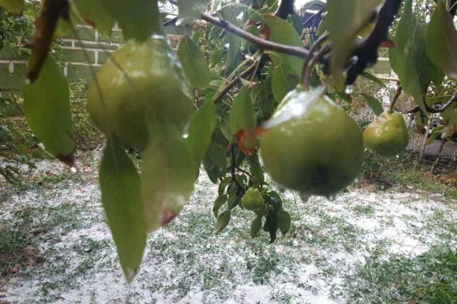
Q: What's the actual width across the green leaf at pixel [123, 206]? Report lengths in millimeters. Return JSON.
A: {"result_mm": 28}
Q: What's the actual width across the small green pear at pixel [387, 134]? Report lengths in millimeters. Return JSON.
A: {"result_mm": 50}
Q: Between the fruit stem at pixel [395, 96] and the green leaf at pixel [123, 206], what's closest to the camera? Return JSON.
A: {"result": "green leaf"}
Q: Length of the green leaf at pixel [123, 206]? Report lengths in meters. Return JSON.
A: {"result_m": 0.102}
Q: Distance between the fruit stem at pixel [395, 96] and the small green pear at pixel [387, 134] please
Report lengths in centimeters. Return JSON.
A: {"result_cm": 5.0}
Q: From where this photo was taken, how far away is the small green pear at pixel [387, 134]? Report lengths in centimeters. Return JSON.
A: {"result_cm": 69.5}
